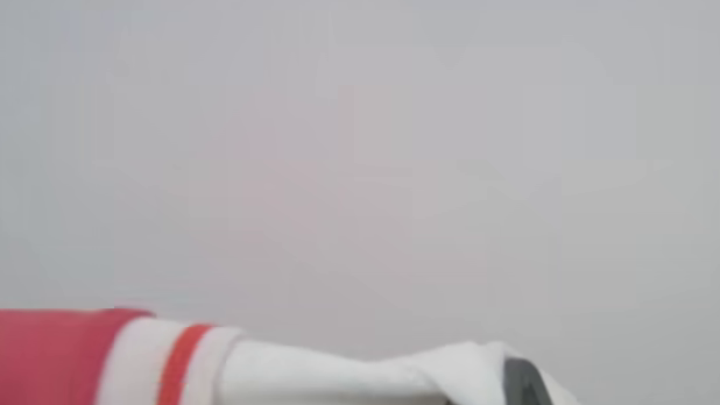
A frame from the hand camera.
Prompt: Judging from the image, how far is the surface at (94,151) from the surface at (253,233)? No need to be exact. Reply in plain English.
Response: Just about 4 inches.

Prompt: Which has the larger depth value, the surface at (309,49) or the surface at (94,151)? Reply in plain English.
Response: The surface at (94,151) is further.

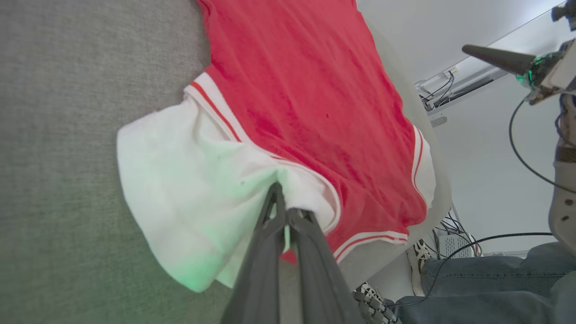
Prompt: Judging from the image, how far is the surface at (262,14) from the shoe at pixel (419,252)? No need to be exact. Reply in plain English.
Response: Just about 41 inches.

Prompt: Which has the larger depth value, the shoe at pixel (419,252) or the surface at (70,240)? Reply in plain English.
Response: The shoe at pixel (419,252) is further.

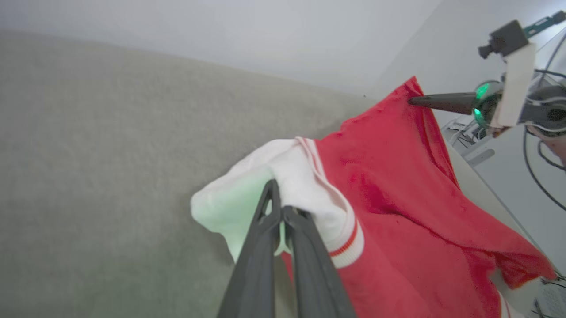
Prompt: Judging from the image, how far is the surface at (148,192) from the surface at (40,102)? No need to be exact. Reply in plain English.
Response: Just about 5 inches.

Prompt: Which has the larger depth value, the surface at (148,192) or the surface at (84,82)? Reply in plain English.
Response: The surface at (84,82) is further.

